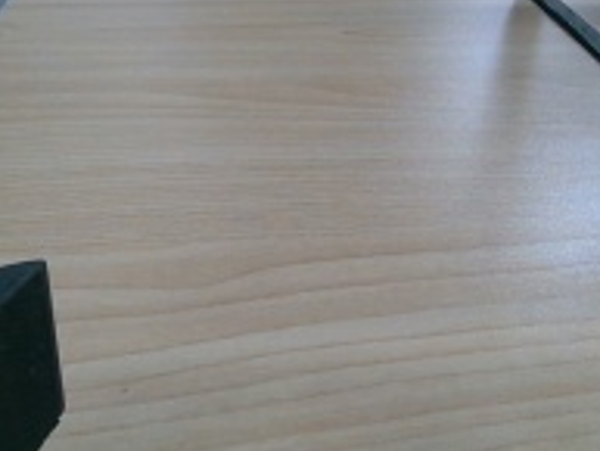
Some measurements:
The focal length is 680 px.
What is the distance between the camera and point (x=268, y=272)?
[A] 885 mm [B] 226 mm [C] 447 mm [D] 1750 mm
B
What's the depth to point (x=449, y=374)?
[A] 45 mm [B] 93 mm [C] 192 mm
C
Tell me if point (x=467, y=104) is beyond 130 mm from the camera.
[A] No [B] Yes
B
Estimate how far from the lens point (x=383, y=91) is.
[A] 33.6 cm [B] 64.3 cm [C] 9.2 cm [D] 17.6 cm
A
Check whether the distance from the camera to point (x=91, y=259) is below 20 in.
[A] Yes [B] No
A
